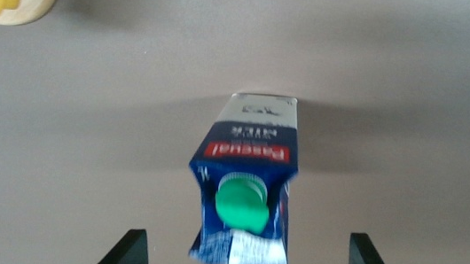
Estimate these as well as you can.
Question: Let's figure out how wide the smooth green plastic cap is.
1) 3.1 cm
2) 6.4 cm
Answer: 1

Question: What's the camera depth reading for the smooth green plastic cap?
1) 97.5 cm
2) 45.2 cm
3) 21.0 cm
Answer: 3

